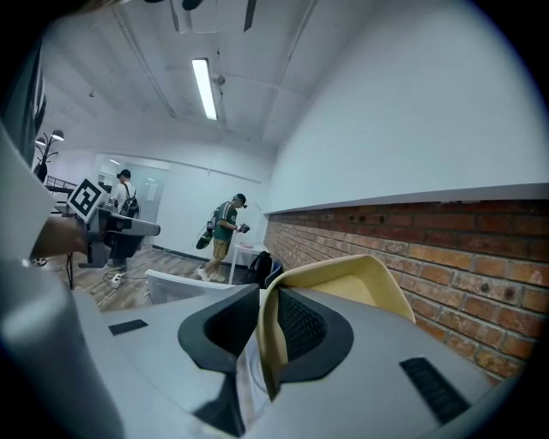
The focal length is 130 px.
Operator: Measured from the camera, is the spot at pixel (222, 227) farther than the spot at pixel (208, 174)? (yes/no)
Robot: No.
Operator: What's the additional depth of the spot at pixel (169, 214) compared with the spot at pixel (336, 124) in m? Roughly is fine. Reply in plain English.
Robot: The depth of the spot at pixel (169, 214) exceeds that of the spot at pixel (336, 124) by 1.8 metres.
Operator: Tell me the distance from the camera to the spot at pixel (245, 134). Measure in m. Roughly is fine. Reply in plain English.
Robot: The camera depth at the spot at pixel (245, 134) is 2.8 metres.
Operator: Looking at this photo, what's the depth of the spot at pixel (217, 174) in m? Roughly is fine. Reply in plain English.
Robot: Seen from the camera, the spot at pixel (217, 174) lies at a depth of 2.7 metres.
